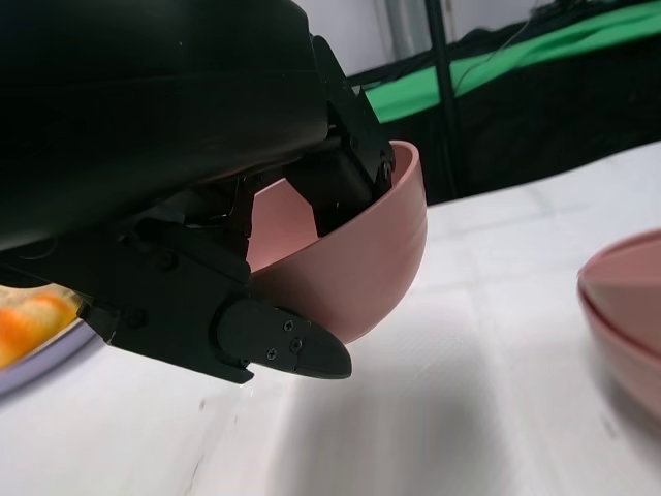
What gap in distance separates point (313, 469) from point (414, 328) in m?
0.116

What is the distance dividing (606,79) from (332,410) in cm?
67.3

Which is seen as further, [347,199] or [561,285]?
[561,285]

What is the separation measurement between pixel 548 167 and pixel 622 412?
22.93 inches

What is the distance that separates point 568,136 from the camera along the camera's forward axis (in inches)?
25.98

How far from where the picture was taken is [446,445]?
0.196 metres

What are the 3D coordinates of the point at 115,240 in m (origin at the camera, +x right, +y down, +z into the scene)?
(-0.044, -0.002, 0.082)

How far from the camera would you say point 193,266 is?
0.094 m

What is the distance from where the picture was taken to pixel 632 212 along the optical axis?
33.4 centimetres

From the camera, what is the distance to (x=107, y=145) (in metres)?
0.058

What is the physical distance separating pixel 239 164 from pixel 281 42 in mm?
27

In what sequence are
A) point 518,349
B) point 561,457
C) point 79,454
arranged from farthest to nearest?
point 79,454, point 518,349, point 561,457

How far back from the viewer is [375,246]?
130 millimetres

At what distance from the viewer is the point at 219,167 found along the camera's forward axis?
7.4 cm

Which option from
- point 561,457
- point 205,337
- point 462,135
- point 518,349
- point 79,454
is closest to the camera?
point 205,337

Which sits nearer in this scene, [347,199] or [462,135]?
[347,199]

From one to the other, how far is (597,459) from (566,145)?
2.030 feet

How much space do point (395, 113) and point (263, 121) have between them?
629mm

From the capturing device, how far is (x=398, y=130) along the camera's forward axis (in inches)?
26.30

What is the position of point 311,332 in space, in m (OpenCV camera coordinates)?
(-0.007, 0.025, 0.120)

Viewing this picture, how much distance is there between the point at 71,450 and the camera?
0.900 feet

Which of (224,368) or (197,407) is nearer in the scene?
(224,368)

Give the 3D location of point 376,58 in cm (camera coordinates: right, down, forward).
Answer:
(18.3, -86.1, 185.0)
